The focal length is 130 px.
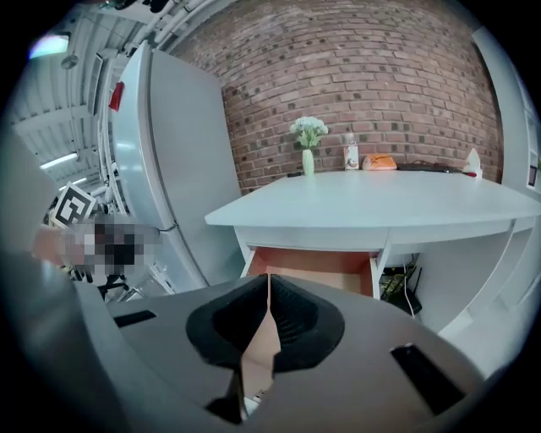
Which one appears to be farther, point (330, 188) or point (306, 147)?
point (306, 147)

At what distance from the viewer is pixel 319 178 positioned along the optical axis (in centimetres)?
49.8

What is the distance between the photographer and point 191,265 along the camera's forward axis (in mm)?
472

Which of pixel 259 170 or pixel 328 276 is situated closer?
pixel 328 276

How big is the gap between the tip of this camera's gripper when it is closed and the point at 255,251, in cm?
23.1

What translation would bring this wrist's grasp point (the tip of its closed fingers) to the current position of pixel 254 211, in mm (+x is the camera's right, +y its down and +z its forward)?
(-25, -58, 131)

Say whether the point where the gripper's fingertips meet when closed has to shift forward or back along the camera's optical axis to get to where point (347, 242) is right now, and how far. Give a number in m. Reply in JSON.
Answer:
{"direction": "forward", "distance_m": 0.103}

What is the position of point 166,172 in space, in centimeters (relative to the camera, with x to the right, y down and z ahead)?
(-38.7, -15.4, 38.3)

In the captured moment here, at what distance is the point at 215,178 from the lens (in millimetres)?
641

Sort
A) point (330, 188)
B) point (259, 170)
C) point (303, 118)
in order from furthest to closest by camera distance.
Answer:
point (259, 170) → point (303, 118) → point (330, 188)

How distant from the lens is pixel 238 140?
779 mm

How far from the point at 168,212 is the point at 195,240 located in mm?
173

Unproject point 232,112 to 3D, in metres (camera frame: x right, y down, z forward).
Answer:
(-0.263, -0.694, 0.709)

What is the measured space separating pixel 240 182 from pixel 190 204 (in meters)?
0.469

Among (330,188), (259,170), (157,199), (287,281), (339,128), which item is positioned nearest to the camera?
(287,281)

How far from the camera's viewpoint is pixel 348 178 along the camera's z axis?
1.341 ft

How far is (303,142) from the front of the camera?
560mm

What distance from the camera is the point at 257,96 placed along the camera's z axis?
61.7cm

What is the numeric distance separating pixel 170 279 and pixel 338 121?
140.9 centimetres

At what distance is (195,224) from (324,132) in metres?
0.729

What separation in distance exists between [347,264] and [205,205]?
0.606 meters

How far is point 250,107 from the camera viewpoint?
66.1 cm

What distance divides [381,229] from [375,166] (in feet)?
1.633

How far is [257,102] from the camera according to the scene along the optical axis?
2.081 feet

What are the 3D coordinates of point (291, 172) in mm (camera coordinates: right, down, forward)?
(122, -257, 746)

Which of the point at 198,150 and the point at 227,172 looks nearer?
the point at 198,150

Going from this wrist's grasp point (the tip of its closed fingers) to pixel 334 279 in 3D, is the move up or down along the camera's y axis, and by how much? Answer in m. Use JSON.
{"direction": "down", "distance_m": 0.120}
